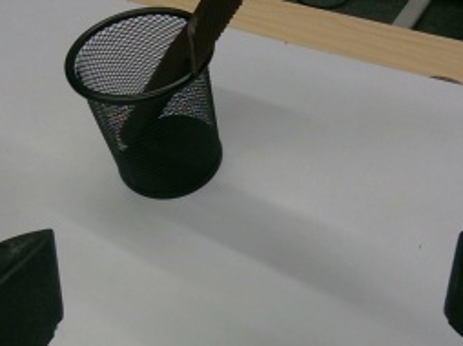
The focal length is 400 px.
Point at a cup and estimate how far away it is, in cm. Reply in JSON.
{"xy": [150, 110], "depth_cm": 22.1}
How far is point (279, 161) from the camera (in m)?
0.302
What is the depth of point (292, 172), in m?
0.295
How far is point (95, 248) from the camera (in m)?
0.278
